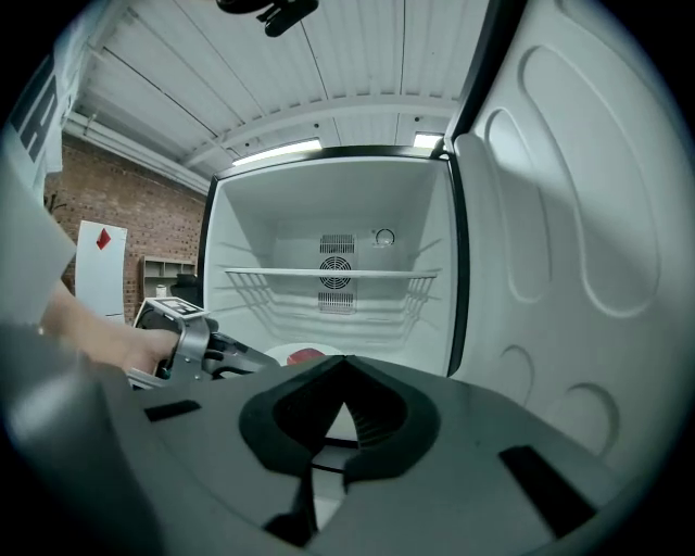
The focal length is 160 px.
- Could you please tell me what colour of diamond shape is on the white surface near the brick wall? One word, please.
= Red
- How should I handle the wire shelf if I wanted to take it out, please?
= Hold both sides and slide gently.
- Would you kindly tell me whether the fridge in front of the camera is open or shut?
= The fridge is open.
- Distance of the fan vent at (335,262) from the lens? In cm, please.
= 41.2
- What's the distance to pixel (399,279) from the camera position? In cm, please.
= 38.7
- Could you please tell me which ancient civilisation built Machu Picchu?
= Machu Picchu was built by the Inca civilisation.
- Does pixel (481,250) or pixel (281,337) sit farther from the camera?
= pixel (281,337)
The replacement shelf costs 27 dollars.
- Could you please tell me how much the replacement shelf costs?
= The replacement shelf costs 27 dollars.
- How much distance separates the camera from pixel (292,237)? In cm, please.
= 42.3
